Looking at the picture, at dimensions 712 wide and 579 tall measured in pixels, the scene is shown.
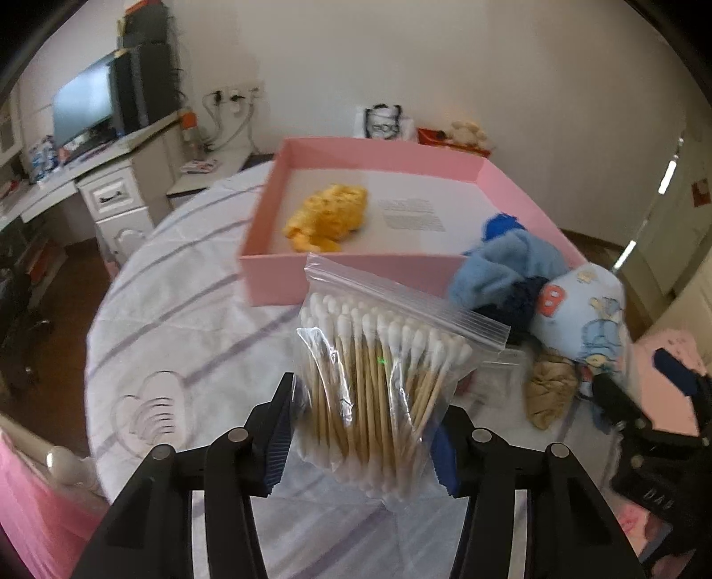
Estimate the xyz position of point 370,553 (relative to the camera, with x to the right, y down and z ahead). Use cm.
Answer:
(0.9, 12.9, 11.4)

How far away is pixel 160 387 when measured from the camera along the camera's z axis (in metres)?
0.162

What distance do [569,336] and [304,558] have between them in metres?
0.196

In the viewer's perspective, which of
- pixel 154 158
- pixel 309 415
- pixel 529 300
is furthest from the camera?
pixel 154 158

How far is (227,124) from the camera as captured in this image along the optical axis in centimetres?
115.3

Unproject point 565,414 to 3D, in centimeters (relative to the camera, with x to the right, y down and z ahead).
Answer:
(14.8, 6.9, 15.0)

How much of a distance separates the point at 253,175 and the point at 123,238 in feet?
3.810

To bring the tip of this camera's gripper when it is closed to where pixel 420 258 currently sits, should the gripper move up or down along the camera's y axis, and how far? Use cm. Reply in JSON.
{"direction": "up", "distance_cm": 7.3}

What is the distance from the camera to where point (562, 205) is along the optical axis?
5.359ft

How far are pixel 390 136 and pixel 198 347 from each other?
146.4 centimetres

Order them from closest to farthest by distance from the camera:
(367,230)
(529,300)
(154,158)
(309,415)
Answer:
(309,415), (529,300), (367,230), (154,158)

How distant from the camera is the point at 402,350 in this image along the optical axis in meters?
0.097

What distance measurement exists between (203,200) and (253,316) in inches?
8.87

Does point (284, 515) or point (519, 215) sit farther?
point (519, 215)

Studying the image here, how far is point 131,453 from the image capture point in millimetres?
130

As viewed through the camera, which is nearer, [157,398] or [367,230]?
[157,398]

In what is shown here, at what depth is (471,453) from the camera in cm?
7.1

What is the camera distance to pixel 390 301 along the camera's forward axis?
0.381 ft

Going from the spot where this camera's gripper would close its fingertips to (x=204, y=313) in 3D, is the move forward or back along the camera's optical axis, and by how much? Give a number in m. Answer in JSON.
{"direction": "forward", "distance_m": 0.072}

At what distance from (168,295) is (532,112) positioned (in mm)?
1928

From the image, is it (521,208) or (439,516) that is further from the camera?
(521,208)

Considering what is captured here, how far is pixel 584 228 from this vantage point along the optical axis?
179.1cm

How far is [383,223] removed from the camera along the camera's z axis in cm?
28.8

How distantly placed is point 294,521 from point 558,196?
2.362m

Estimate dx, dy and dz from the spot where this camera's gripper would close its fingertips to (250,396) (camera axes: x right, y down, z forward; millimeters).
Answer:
(-65, 16, 35)

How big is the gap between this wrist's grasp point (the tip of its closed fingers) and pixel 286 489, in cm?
7.2

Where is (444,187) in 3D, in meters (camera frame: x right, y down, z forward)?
(0.129, -0.183, 0.362)
